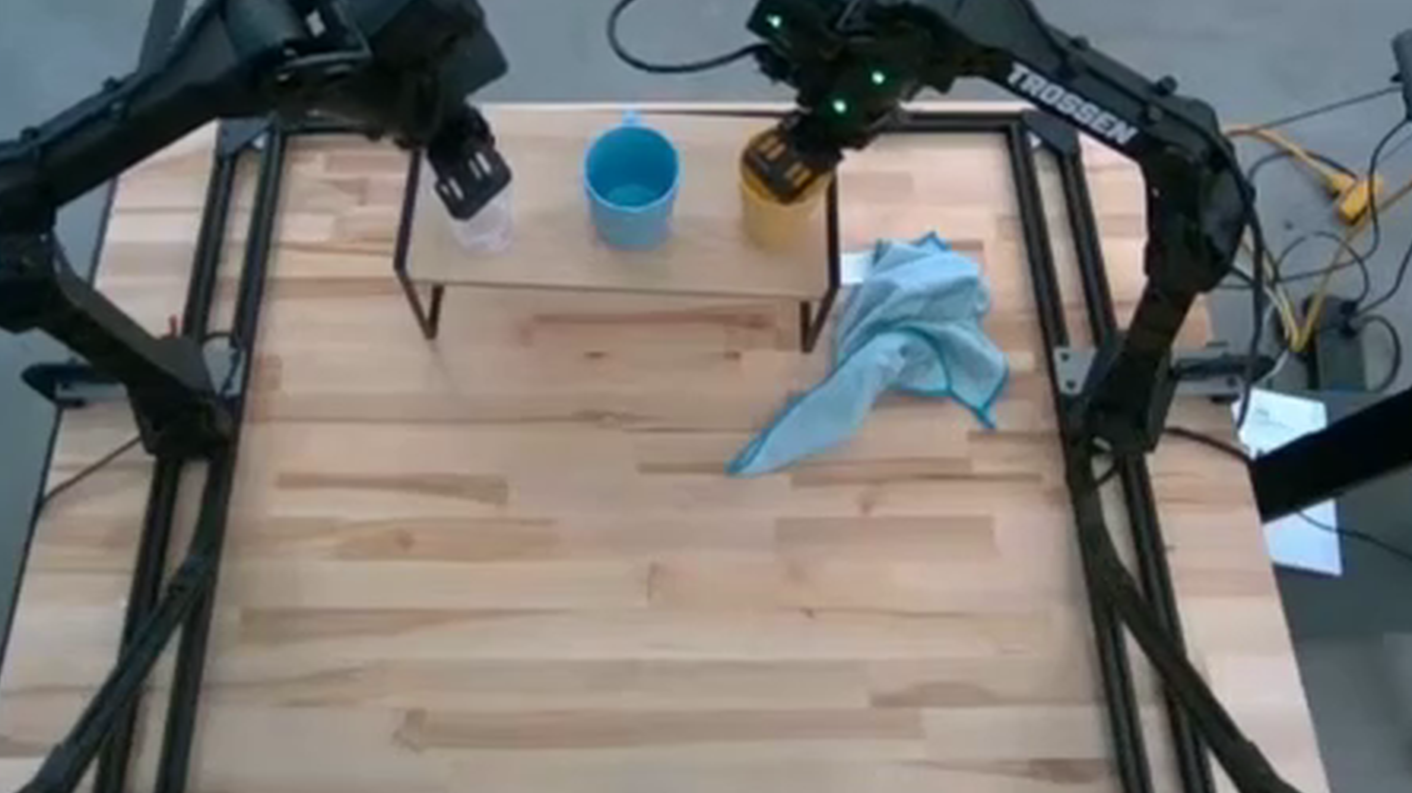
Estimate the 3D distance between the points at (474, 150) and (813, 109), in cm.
27.7
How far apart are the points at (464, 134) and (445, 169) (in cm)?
3.2
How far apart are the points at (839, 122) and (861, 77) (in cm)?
6.4
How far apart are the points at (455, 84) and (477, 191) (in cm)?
8.0
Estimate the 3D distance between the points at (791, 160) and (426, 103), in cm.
28.5
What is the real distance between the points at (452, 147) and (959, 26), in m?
0.369
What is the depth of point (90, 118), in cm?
62.6
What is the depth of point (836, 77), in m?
0.771
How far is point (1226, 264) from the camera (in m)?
0.690
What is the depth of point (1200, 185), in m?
0.656
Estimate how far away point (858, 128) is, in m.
0.800
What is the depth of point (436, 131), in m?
0.766
